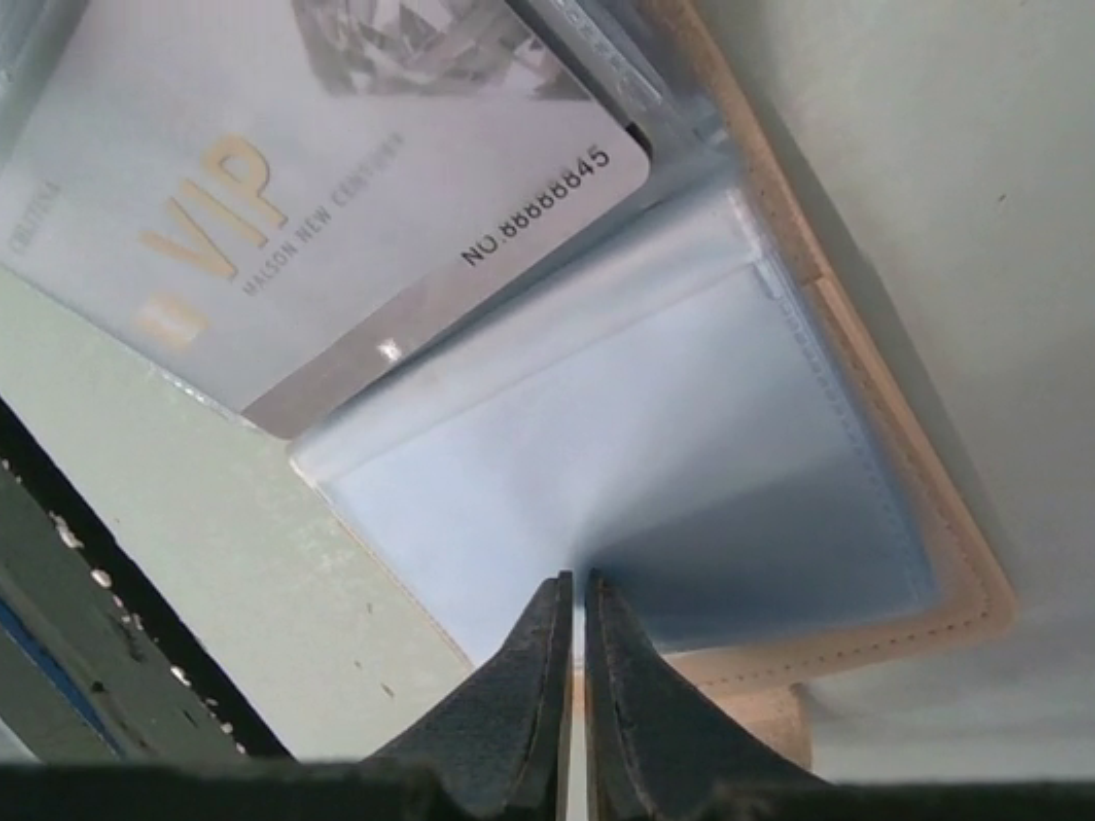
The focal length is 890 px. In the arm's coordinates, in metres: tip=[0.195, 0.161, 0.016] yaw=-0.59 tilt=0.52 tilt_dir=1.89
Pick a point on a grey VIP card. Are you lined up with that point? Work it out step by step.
Grey VIP card: pixel (283, 186)
Where the gripper would land: (595, 567)
Error right in the image ≈ -0.030 m
Error up in the image ≈ 0.069 m
Image right, in the arm's axes = (cos(yaw), sin(yaw)) = (cos(-0.59), sin(-0.59)) = (0.831, -0.556)
Image up, in the arm's axes = (-sin(yaw), cos(yaw)) = (0.556, 0.831)
Move = error right × image right + error up × image up = -0.030 × (0.831, -0.556) + 0.069 × (0.556, 0.831) = (0.013, 0.074) m
Target = tip + move = (0.195, 0.161) + (0.013, 0.074) = (0.208, 0.235) m
Distance to move = √(0.013² + 0.074²) = 0.075 m
Lined up (within 0.02 m)? 0.075 ≥ 0.02, so no
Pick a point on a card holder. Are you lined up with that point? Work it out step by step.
Card holder: pixel (672, 433)
Where the gripper would land: (595, 567)
Error right in the image ≈ 0.016 m
Error up in the image ≈ 0.036 m
Image right, in the arm's axes = (cos(yaw), sin(yaw)) = (cos(-0.59), sin(-0.59)) = (0.831, -0.556)
Image up, in the arm's axes = (-sin(yaw), cos(yaw)) = (0.556, 0.831)
Move = error right × image right + error up × image up = 0.016 × (0.831, -0.556) + 0.036 × (0.556, 0.831) = (0.033, 0.021) m
Target = tip + move = (0.195, 0.161) + (0.033, 0.021) = (0.228, 0.182) m
Distance to move = √(0.033² + 0.021²) = 0.039 m
Lined up (within 0.02 m)? 0.039 ≥ 0.02, so no
